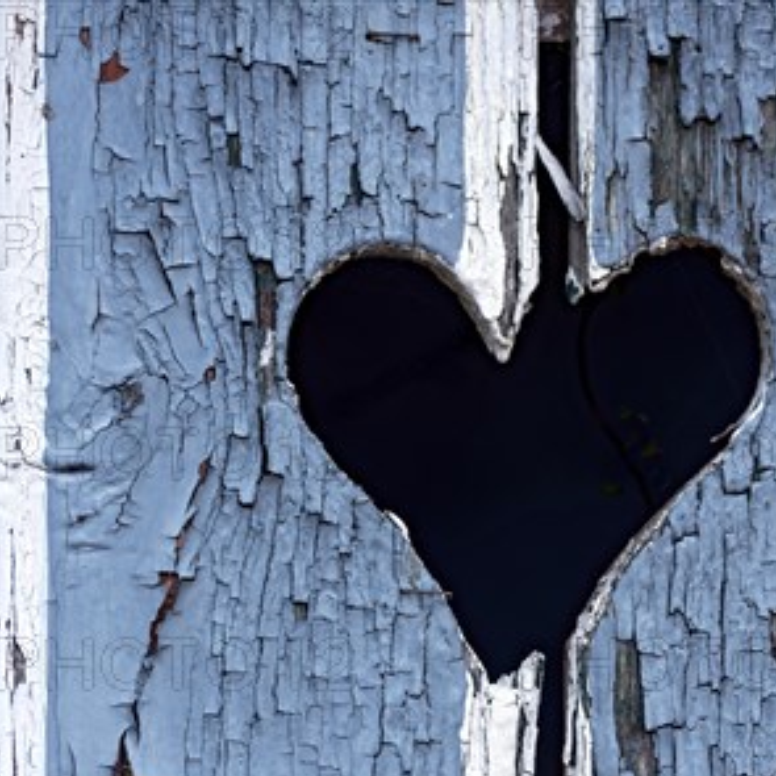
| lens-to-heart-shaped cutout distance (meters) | 0.688 |
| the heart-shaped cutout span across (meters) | 0.097 |
